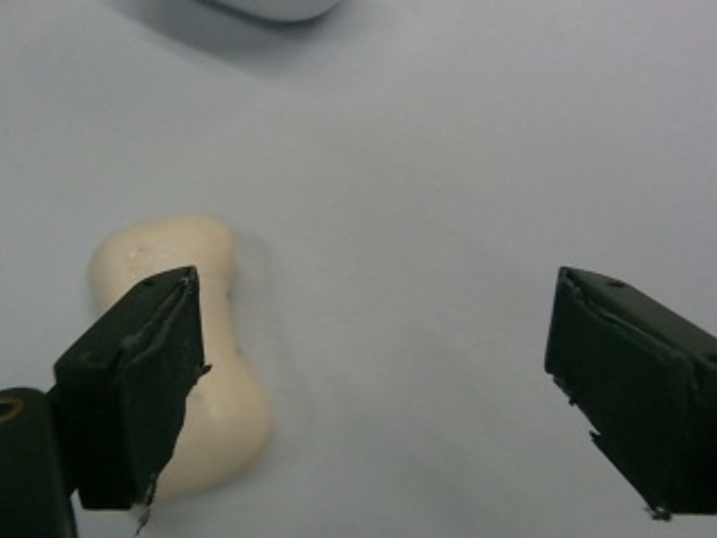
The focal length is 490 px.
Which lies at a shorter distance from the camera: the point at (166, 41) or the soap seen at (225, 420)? soap seen at (225, 420)
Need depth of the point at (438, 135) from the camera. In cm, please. 22.2
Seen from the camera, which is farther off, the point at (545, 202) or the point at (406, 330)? point at (545, 202)
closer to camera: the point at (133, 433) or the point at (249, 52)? point at (133, 433)
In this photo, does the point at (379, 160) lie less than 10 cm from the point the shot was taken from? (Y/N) N
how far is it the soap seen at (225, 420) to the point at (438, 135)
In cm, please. 15.3
